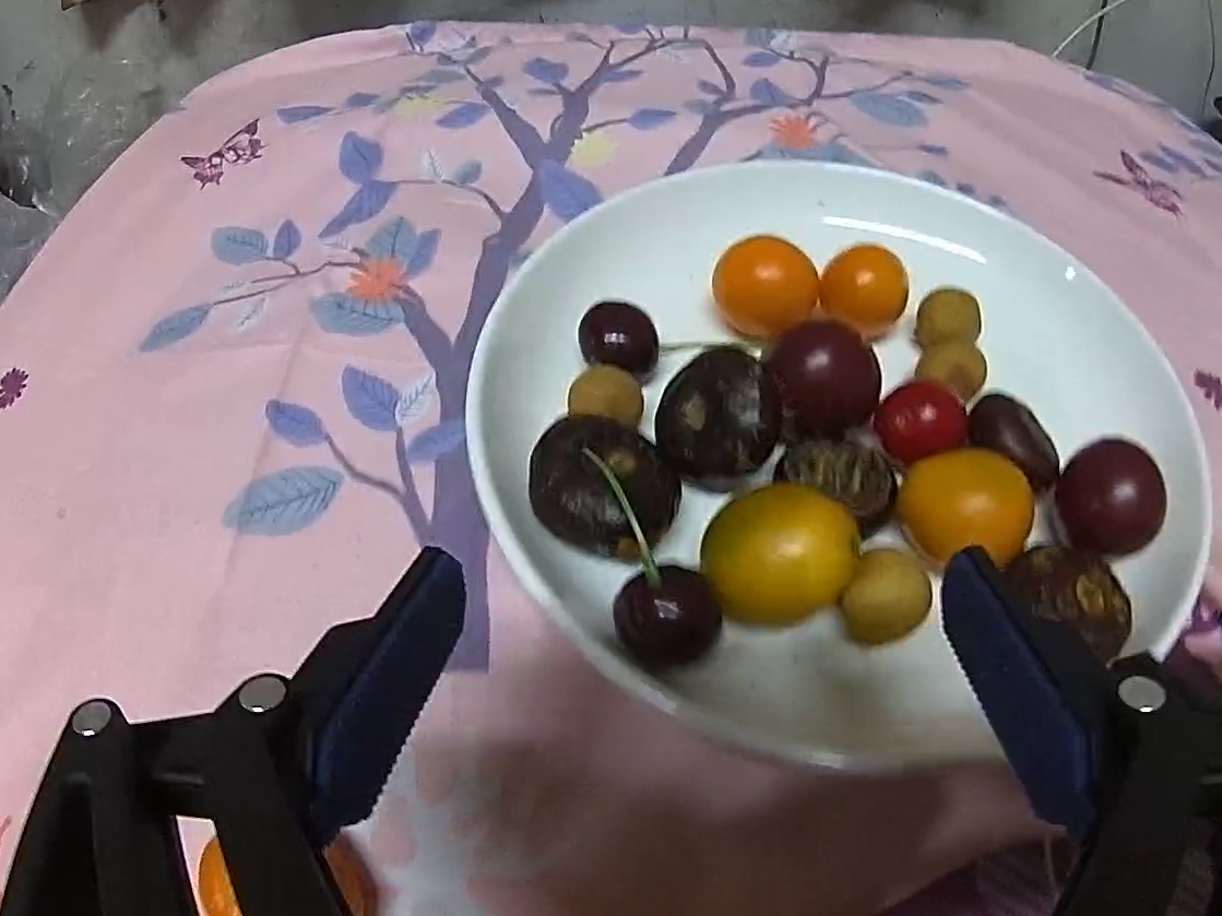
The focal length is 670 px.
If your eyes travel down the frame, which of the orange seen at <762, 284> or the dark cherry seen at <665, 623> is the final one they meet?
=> The dark cherry.
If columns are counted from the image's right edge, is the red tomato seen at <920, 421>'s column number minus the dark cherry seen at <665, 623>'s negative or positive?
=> Negative.
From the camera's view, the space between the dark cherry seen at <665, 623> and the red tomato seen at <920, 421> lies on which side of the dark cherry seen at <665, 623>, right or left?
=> Right.
